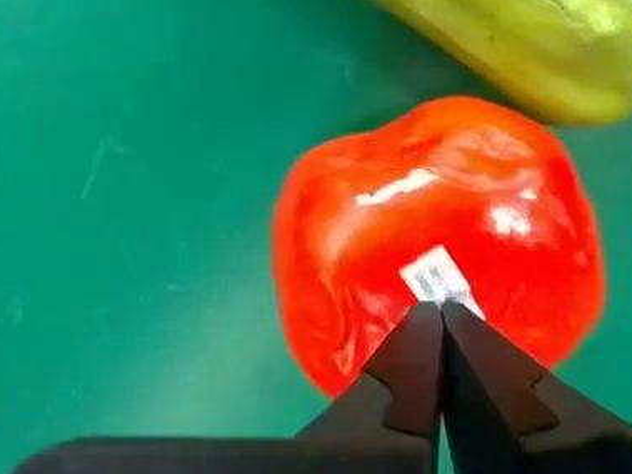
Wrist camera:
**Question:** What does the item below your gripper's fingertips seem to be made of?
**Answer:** It seems to be made of shiny, smooth plastic.

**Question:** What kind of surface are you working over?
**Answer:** A plain green surface

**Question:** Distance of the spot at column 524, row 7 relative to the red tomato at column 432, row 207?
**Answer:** 4.5 cm

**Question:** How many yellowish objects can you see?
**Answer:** I can see one yellowish object, partly in view.

